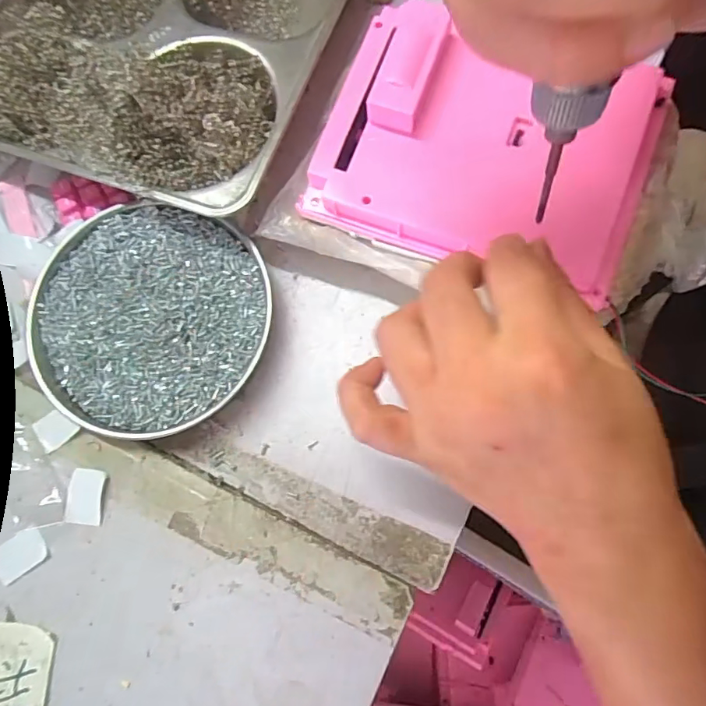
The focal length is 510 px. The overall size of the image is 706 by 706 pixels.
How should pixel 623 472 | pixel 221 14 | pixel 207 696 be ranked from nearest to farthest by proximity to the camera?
1. pixel 623 472
2. pixel 207 696
3. pixel 221 14

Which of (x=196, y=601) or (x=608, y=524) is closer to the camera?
(x=608, y=524)

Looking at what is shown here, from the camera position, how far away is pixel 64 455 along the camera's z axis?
28.3cm

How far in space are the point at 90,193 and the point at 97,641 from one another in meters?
0.26

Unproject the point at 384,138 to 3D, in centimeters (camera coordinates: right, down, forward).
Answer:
(1.6, -10.9, 25.7)

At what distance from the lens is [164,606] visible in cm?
26.4

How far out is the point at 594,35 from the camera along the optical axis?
0.11 metres

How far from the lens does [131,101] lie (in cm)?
27.8

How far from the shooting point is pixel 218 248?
29.7 centimetres

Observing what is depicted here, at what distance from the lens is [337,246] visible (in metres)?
0.27

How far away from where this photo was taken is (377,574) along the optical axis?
0.26 metres

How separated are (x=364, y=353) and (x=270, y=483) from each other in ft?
0.29

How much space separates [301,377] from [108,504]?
0.12 m

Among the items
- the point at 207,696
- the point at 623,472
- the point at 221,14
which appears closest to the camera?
the point at 623,472

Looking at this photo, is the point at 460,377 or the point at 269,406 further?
the point at 269,406

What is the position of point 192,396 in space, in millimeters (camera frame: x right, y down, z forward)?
(-87, 24, 276)

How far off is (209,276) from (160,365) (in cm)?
5.9

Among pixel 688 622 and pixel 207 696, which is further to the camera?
pixel 207 696

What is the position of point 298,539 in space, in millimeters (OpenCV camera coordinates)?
(-28, 98, 264)

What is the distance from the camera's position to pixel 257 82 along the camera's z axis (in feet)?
0.95

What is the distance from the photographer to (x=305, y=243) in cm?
27.7

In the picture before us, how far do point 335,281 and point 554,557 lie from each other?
18.8 centimetres

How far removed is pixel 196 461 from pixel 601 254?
0.24 metres
